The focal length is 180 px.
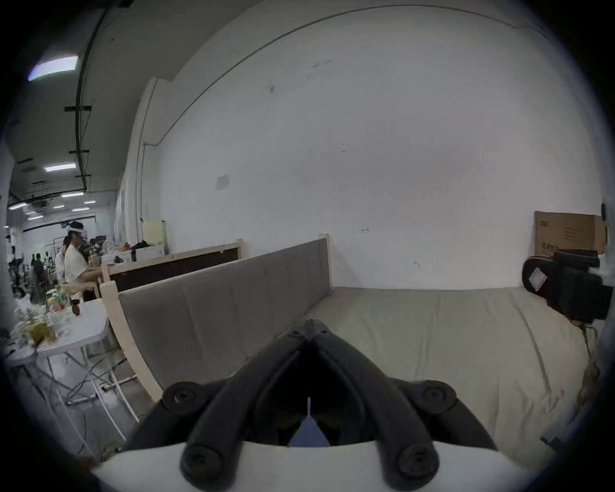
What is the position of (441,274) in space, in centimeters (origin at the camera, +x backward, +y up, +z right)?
(-92.5, -17.4, 82.7)

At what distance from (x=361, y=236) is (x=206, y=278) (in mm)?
949

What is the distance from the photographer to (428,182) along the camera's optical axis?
2.921 feet

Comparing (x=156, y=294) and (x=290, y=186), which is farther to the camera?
(x=290, y=186)

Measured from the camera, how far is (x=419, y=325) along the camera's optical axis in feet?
2.08

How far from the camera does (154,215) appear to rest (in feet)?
9.65

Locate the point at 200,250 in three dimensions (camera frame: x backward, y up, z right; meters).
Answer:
(-1.260, -0.029, -0.836)

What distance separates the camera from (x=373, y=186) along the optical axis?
105.4 centimetres

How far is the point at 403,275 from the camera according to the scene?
1.05m

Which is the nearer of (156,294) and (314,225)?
(156,294)

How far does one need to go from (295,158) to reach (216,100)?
5.609 ft

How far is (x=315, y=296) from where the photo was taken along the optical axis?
1.01 metres

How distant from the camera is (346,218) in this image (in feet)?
3.85

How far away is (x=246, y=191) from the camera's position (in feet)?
5.12

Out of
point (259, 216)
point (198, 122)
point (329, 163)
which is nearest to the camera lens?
point (329, 163)

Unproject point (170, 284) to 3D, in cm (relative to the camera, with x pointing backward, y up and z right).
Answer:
(-36.7, -9.5, -34.5)

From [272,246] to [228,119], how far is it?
1526 millimetres

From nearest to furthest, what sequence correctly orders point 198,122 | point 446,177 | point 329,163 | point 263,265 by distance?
point 263,265 < point 446,177 < point 329,163 < point 198,122

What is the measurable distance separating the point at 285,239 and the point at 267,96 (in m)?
1.38

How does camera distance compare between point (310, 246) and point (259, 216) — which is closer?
point (310, 246)

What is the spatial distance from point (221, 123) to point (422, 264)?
2.40 metres

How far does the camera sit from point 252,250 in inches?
63.81

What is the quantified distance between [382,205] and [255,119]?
1.39 m
